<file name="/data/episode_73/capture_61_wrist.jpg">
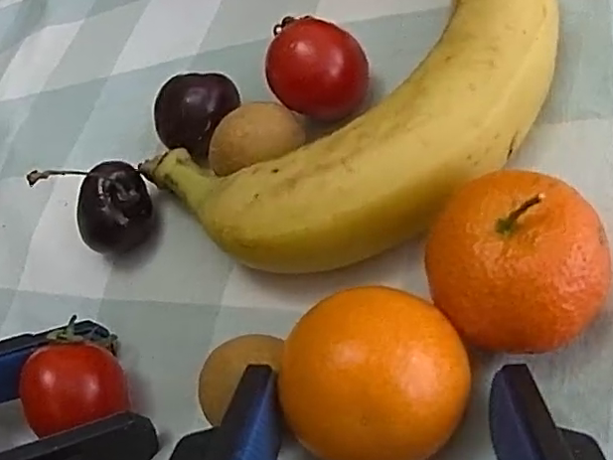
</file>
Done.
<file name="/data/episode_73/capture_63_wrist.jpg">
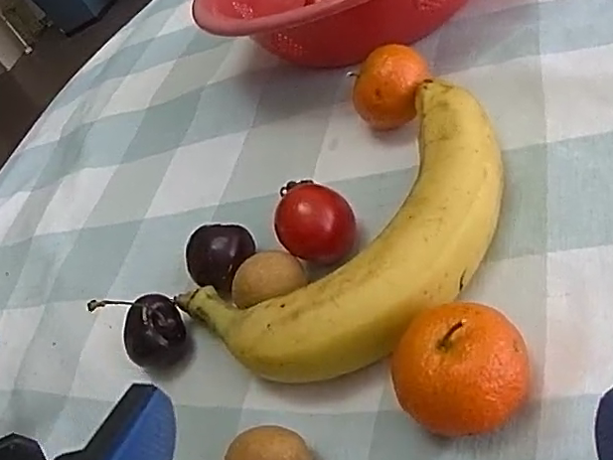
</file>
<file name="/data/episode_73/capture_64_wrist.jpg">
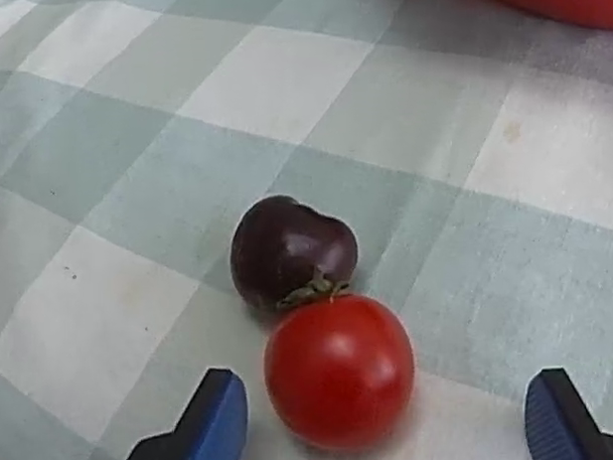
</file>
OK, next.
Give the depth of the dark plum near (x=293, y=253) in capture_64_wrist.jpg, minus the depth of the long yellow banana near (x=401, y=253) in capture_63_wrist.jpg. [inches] -2.1 inches.
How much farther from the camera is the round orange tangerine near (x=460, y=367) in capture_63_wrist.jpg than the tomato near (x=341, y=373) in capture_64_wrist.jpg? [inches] 1.6 inches.
